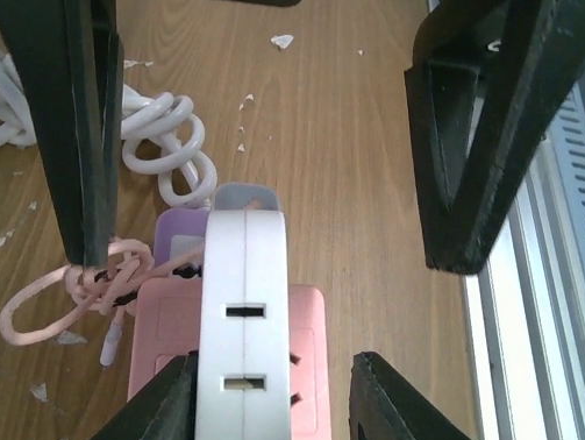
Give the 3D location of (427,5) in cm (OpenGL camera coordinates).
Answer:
(11.3, 18.0, -38.4)

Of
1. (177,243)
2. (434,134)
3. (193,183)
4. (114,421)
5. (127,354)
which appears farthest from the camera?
(193,183)

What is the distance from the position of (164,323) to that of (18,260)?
0.12 metres

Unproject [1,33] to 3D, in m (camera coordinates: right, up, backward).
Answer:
(-0.045, 0.029, -0.068)

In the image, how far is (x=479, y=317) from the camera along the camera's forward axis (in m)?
0.27

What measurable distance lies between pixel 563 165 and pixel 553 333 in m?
0.13

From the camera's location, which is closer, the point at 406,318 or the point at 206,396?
the point at 206,396

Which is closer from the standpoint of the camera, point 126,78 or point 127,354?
point 127,354

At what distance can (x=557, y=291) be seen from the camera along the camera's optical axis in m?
0.29

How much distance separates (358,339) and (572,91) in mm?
296

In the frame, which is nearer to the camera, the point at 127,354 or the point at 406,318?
the point at 127,354

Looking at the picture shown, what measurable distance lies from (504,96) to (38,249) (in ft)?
0.70

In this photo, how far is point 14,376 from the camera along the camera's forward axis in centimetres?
19.3

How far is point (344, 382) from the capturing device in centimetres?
23.2

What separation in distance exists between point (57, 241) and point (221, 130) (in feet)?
0.37

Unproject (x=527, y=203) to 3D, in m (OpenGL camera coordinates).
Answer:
(0.162, 0.012, -0.320)

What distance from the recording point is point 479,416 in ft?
0.80

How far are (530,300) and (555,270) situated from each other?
0.101ft

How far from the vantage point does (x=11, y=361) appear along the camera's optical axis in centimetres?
19.5

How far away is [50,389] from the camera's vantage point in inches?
7.67

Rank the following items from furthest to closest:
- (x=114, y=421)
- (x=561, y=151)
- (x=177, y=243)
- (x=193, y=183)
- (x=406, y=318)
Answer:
(x=561, y=151), (x=406, y=318), (x=193, y=183), (x=177, y=243), (x=114, y=421)

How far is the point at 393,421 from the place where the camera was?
0.218 feet

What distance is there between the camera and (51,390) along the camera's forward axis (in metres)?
0.20
